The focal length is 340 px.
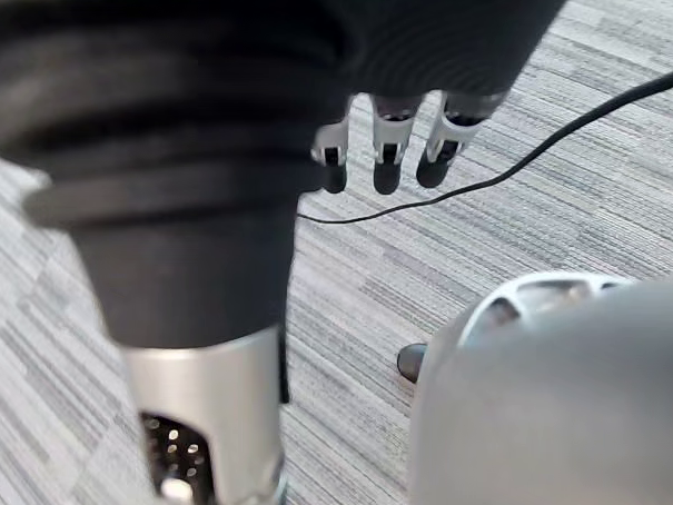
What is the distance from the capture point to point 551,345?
13.1 centimetres

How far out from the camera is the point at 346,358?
572 millimetres

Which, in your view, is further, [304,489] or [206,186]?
[304,489]

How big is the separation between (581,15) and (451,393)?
2.397 feet

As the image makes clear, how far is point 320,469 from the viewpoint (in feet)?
1.791

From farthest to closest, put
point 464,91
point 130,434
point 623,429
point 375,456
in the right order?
point 130,434, point 375,456, point 623,429, point 464,91

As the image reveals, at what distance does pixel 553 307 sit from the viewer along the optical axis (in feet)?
0.540

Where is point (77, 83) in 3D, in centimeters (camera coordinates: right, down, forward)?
(-2.9, -1.9, 3.7)

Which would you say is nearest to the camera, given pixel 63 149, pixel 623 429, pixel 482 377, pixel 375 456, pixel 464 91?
pixel 63 149

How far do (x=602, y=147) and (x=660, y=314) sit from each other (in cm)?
55.1

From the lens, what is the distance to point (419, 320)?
21.77 inches

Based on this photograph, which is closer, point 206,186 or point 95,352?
point 206,186

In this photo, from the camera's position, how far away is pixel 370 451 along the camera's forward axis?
0.533 metres

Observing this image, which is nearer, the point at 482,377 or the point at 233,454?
the point at 233,454

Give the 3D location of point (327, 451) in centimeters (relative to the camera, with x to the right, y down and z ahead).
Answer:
(-1.5, 33.5, 54.9)

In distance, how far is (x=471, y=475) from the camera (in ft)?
0.424

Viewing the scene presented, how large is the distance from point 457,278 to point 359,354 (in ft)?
0.679

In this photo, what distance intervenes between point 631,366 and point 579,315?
0.101 feet

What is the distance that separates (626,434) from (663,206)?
1.880 ft

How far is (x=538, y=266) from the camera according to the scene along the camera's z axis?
1.719 feet

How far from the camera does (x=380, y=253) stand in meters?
0.593

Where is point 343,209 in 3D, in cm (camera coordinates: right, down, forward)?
(1.2, -7.9, 62.6)
